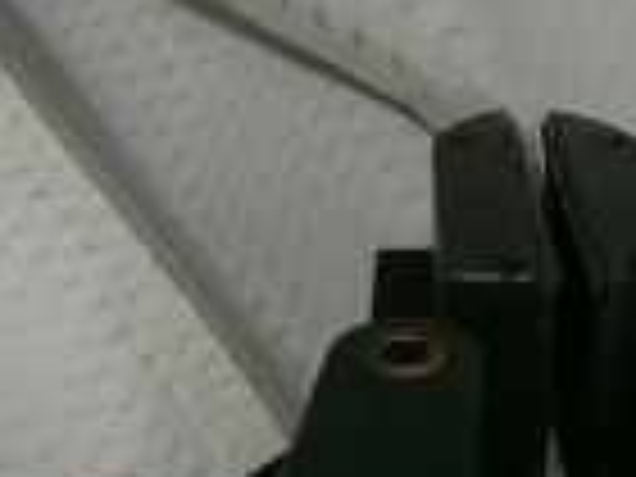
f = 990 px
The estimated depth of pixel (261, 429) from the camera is 15.8 cm.
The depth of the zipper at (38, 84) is 18.8 cm.
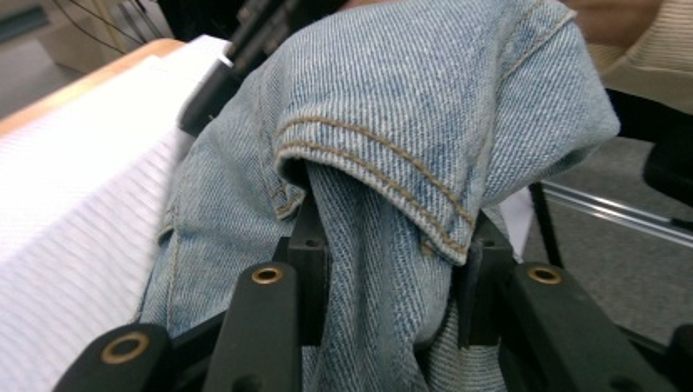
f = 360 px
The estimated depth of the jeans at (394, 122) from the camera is 7.5 cm.
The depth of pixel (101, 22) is 133.9 cm.
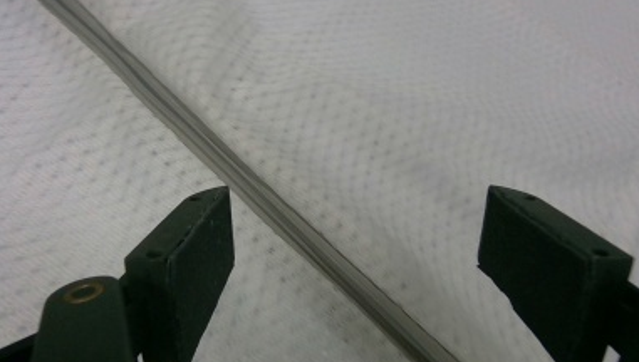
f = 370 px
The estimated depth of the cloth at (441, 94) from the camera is 18.7 cm.
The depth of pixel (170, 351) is 6.6 cm.
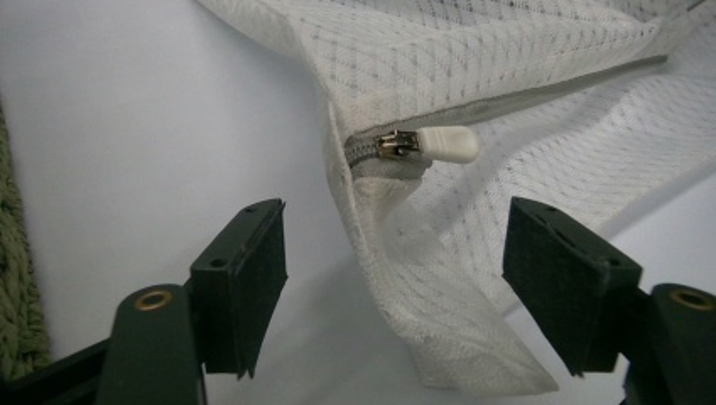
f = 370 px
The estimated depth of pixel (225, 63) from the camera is 19.5 cm.
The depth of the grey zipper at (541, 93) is 18.2 cm.
